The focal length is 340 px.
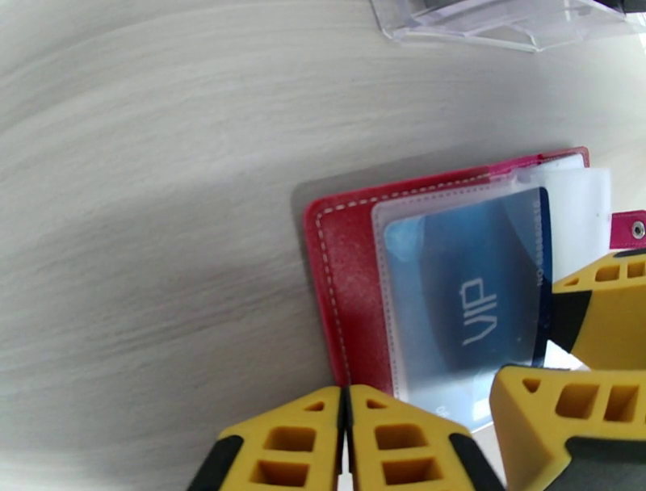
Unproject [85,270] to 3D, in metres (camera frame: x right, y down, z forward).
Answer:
(-0.056, 0.006, 0.061)

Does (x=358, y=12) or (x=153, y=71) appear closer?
(x=153, y=71)

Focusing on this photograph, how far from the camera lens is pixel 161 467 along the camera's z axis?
0.231 feet

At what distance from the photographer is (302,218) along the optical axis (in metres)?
0.082

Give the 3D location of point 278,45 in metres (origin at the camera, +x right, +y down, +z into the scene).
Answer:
(-0.014, -0.050, 0.075)

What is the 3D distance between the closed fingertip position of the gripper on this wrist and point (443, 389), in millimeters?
33

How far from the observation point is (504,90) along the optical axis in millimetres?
113

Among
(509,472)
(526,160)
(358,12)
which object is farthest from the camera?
(526,160)

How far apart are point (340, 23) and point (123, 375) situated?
0.360 feet

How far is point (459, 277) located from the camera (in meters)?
0.089

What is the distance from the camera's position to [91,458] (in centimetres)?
6.0

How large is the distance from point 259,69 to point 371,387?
0.294 ft

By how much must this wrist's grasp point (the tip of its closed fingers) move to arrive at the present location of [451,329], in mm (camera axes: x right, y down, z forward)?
(32, -23, 1)

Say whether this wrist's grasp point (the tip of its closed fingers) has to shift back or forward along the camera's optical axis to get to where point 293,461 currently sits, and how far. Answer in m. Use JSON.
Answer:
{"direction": "back", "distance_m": 0.035}

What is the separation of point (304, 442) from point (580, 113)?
0.707 ft

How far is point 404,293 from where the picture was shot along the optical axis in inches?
3.44

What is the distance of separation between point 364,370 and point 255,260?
0.138 feet

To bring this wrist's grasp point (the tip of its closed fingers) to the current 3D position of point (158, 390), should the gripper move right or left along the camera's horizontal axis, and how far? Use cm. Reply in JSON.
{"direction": "left", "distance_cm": 4.6}

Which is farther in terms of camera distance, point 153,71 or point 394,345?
point 394,345

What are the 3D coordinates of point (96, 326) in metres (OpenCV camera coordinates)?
(-0.055, 0.020, 0.063)

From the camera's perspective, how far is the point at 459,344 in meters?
0.092

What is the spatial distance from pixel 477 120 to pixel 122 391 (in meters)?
0.138

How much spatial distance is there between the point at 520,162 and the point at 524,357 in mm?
71

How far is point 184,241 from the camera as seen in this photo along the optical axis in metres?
0.071

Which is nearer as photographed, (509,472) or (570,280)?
(509,472)

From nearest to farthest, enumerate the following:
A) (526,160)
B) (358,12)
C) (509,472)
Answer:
(509,472) → (358,12) → (526,160)

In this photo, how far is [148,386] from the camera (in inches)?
2.71
